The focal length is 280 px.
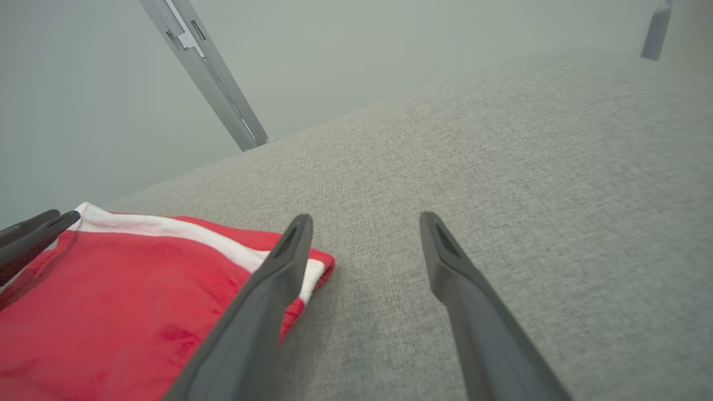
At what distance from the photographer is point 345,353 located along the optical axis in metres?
0.114

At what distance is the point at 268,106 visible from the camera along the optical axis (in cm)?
60.2

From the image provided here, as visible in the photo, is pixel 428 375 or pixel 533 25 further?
pixel 533 25

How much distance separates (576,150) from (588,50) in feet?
0.592

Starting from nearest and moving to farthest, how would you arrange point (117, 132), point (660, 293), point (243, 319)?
point (243, 319)
point (660, 293)
point (117, 132)

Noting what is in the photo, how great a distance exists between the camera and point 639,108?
17.2cm

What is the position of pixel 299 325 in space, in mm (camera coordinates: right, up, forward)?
(-26, -59, 129)

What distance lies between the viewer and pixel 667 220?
0.376 feet

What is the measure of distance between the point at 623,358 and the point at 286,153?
26.2 centimetres

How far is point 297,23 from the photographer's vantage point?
1.660 feet

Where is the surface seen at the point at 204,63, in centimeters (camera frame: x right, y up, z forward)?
(-29.6, 26.6, 53.0)

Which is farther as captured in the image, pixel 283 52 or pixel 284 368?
pixel 283 52

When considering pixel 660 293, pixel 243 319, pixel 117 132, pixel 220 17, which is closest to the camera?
pixel 243 319

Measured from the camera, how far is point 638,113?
169 mm

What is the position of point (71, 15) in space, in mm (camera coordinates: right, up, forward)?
(-494, 320, 443)

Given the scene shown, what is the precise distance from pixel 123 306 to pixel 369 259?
152 millimetres

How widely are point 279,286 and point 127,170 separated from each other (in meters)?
0.770

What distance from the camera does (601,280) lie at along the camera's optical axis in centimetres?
10.6

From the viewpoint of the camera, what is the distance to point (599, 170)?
14.4cm

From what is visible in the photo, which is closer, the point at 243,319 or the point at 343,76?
the point at 243,319

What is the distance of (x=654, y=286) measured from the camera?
3.90 inches

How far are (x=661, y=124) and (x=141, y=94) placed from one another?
74.6 cm

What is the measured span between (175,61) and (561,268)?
66.0cm
